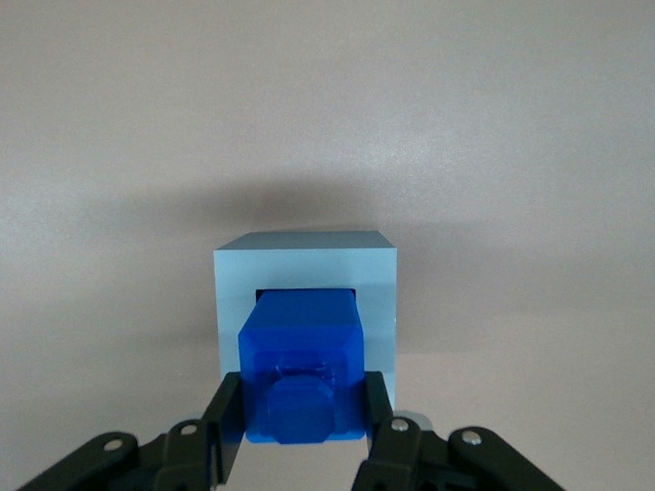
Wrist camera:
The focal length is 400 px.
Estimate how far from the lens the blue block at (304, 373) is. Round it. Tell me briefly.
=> About 13 cm.
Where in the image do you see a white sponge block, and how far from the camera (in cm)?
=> This photo doesn't show any white sponge block.
